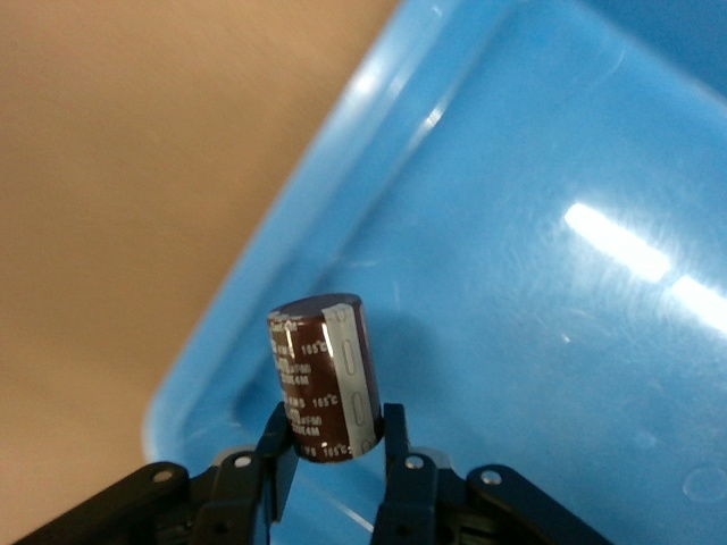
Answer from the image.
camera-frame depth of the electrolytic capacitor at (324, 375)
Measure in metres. 0.121 m.
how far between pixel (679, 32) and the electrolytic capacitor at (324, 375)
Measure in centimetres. 15.3 cm.
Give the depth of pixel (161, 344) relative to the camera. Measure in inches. 7.9 in.
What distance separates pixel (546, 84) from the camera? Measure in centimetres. 15.4 cm.
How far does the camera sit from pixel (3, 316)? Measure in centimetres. 21.2 cm.
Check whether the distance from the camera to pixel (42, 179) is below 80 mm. No.
